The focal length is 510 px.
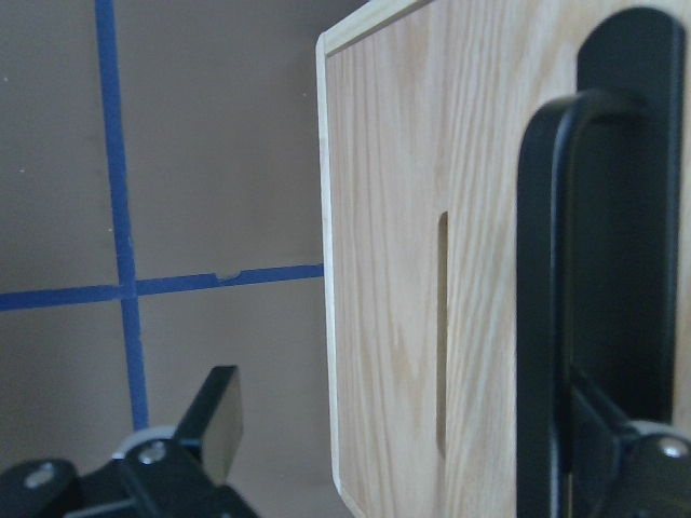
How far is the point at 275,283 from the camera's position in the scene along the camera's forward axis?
0.353m

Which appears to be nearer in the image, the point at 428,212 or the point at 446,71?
the point at 446,71

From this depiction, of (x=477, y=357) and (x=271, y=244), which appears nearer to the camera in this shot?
(x=477, y=357)

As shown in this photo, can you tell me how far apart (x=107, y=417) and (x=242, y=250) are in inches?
5.31

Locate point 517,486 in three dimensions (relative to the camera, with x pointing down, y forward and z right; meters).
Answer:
(0.063, 0.139, 0.045)

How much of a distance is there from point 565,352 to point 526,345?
1.0 centimetres

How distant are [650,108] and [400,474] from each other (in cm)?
22.4

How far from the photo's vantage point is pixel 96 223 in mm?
299

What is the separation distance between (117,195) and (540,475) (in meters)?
0.272

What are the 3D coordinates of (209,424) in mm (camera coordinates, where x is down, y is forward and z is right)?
(38, 114, -33)

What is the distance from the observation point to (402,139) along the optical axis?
24.5 centimetres

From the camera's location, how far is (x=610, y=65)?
14.2 cm

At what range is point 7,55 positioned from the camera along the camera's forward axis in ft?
0.881

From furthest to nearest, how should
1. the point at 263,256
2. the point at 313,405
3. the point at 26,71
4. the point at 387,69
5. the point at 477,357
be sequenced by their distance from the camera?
1. the point at 313,405
2. the point at 263,256
3. the point at 26,71
4. the point at 387,69
5. the point at 477,357

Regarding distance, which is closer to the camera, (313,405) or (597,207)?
(597,207)

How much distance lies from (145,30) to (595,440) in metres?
0.307

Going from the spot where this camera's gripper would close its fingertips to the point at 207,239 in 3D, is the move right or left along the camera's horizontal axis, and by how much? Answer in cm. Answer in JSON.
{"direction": "left", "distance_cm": 10.7}

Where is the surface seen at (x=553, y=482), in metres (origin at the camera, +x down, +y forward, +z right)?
(0.057, 0.127, 0.050)

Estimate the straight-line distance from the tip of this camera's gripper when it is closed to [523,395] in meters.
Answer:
0.041

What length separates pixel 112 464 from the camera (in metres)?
0.101

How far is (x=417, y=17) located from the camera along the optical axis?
225 mm

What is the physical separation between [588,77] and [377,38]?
138 millimetres

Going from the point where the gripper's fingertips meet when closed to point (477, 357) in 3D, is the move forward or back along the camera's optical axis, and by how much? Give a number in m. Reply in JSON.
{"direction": "forward", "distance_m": 0.047}

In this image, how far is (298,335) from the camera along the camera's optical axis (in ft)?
1.204

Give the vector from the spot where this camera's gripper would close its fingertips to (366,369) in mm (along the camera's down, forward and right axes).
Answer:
(31, 153, -4)

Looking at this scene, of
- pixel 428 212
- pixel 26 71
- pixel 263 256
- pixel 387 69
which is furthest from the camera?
pixel 263 256

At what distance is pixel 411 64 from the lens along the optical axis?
0.760ft
